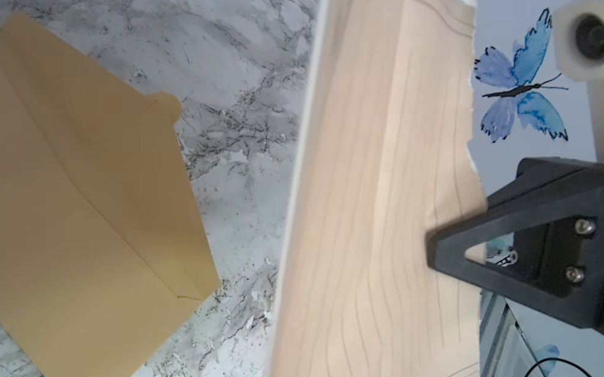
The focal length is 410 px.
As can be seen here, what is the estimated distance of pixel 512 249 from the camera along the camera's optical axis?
0.193 metres

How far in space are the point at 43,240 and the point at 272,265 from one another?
18.4cm

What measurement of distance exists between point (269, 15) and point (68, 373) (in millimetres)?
432

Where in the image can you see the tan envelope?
[10, 197]

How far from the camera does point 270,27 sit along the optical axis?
0.506 m

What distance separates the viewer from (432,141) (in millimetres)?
192

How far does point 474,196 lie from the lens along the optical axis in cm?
19.9

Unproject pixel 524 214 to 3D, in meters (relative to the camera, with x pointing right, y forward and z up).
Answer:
(0.092, 0.189, -0.012)

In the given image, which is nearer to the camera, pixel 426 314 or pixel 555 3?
pixel 426 314

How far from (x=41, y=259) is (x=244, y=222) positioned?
0.166 metres

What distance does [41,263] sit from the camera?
0.220 meters

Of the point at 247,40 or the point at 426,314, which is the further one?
the point at 247,40

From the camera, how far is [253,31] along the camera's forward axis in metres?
0.479

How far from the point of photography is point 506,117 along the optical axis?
0.603 metres

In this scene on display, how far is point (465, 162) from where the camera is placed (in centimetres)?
20.0

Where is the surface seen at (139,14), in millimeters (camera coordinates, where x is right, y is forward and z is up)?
(-144, 363, 140)

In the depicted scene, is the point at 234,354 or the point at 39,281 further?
the point at 234,354
